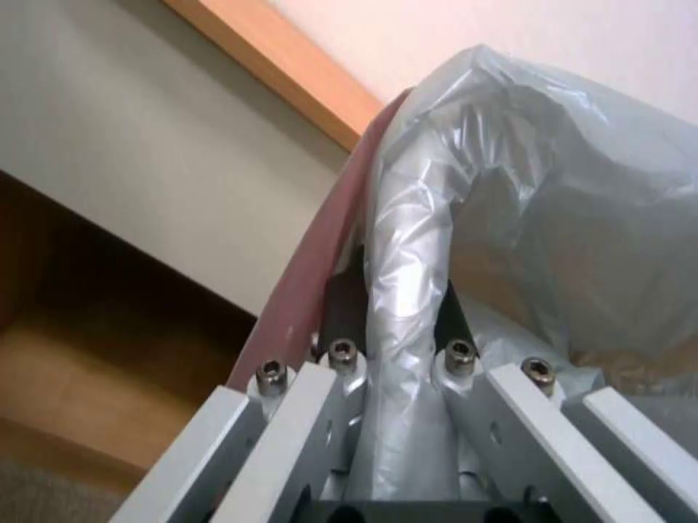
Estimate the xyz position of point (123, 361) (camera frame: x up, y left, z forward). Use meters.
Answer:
(-0.099, 0.297, 0.460)

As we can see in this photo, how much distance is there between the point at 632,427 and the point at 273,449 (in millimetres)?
75

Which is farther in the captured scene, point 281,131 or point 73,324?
point 73,324

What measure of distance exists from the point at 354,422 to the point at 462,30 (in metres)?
0.575

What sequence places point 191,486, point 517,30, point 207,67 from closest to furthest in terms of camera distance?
point 191,486, point 207,67, point 517,30

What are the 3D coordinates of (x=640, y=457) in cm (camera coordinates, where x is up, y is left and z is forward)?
(-2.9, -5.7, 6.9)

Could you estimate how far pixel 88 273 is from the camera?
50.4 centimetres

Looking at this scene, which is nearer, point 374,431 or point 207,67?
point 374,431

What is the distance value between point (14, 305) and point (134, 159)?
0.297m

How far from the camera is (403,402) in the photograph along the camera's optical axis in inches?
3.75

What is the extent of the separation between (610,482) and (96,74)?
0.968 ft

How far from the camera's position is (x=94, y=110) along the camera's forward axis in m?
0.236

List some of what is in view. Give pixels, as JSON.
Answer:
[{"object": "bag", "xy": [407, 276]}]

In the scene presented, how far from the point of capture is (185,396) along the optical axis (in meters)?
0.481

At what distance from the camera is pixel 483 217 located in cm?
15.1

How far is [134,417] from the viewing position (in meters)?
0.426

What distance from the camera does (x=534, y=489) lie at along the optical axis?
73 millimetres

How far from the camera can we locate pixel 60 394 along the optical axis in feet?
1.292
